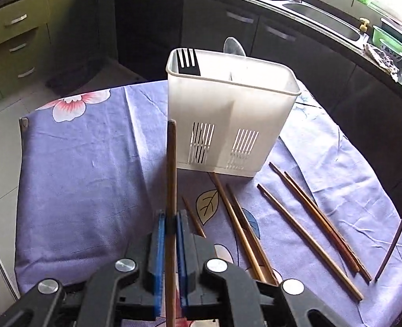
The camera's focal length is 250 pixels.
Is the purple flowered cloth at pixel (87,176) nearer to the camera than the white slotted plastic utensil holder at pixel (231,111), or the other way round? Answer in a sentence. -> Between the white slotted plastic utensil holder at pixel (231,111) and the purple flowered cloth at pixel (87,176), the one closer to the camera is the white slotted plastic utensil holder.
What depth does the camera see the black fork at pixel (187,63) at (millimetres)? Answer in a sentence. -> The range from the camera to the black fork at pixel (187,63) is 273 mm.
How long would a straight line from the white slotted plastic utensil holder at pixel (231,111) to the purple flowered cloth at pixel (87,176) be (millimetres)? Reply in plain English. -> Straight-line distance, the white slotted plastic utensil holder at pixel (231,111) to the purple flowered cloth at pixel (87,176): 215 mm.
How much more remote from the camera is the spot at pixel (197,7) than the spot at pixel (251,125) (millimetres)? Answer in a sentence. -> The depth of the spot at pixel (197,7) exceeds that of the spot at pixel (251,125) by 679 mm.
Which lies at a shorter distance from the camera: the pale spoon at pixel (233,46) or the spot at pixel (42,36)? Answer in a sentence. -> Looking at the pale spoon at pixel (233,46) and the spot at pixel (42,36), what sits nearer the lens is the pale spoon at pixel (233,46).
